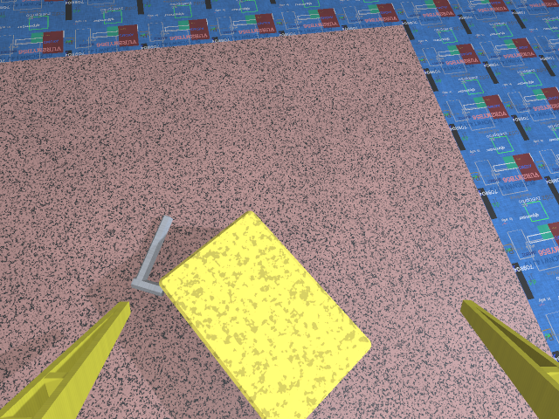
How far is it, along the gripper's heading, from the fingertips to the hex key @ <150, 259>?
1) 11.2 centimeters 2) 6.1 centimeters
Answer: 1
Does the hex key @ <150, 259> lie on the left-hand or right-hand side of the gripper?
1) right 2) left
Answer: 2
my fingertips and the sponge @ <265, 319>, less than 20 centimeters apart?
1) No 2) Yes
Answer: 2
